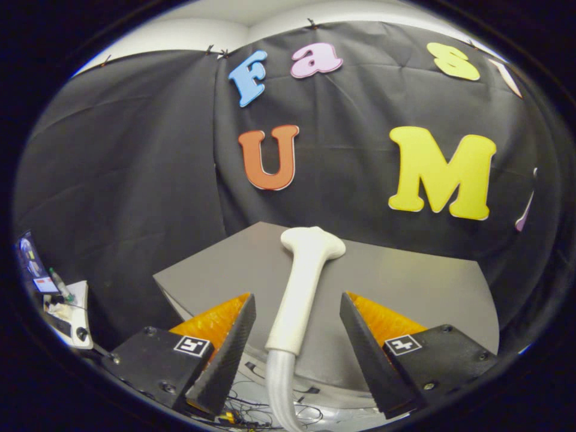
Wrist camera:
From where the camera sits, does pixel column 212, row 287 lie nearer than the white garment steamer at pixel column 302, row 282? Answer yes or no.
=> no
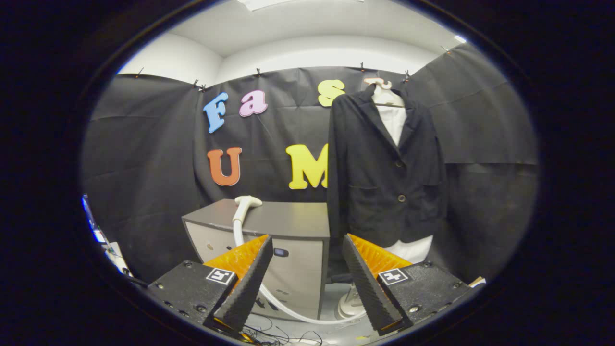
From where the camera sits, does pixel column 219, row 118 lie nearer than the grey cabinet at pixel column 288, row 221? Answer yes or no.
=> no
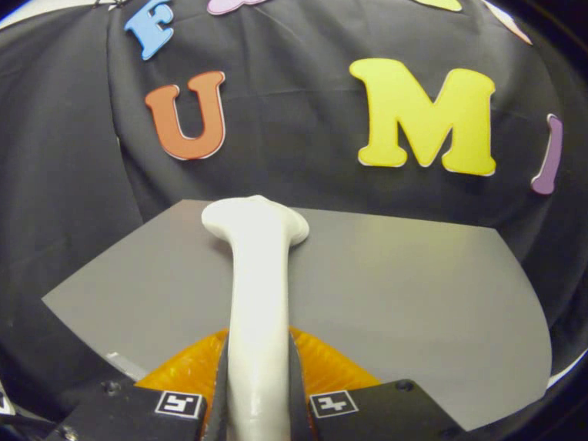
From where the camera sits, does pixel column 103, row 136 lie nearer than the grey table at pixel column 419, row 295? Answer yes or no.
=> no
